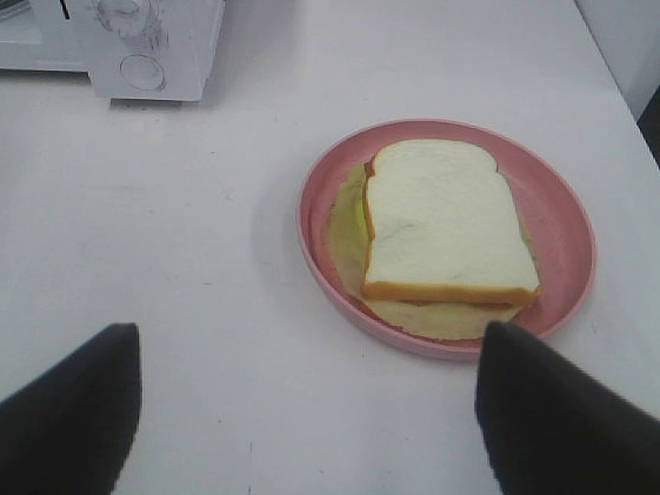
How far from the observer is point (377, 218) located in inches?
15.66

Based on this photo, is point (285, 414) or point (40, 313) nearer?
point (285, 414)

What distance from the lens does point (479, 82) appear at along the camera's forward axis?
0.57 metres

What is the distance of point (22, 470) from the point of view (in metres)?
0.07

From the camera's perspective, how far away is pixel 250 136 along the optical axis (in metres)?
0.51

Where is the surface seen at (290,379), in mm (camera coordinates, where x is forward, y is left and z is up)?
(381, 26, -84)

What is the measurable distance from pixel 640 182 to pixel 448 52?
0.22 m

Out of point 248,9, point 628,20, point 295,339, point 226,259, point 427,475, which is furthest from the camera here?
point 248,9

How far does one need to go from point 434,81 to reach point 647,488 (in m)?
0.54

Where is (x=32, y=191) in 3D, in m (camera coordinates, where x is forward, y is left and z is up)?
(0.462, 0.236, 0.045)

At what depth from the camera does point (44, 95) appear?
1.732ft

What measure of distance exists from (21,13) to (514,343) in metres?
0.56

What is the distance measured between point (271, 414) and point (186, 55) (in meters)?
0.29

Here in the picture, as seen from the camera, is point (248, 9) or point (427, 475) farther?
point (248, 9)

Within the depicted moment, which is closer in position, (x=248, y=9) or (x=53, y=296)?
(x=53, y=296)

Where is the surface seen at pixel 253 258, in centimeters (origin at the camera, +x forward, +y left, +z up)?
(43.4, 5.7, -0.8)

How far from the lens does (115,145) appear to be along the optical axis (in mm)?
496

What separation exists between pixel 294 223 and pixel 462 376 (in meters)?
0.17

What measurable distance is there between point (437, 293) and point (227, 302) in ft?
0.47

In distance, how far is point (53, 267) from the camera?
42.1 cm

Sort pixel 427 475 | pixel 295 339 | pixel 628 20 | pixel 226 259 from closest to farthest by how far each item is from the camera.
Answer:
pixel 427 475
pixel 295 339
pixel 226 259
pixel 628 20

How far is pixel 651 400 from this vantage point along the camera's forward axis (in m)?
0.39

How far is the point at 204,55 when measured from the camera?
0.50 meters
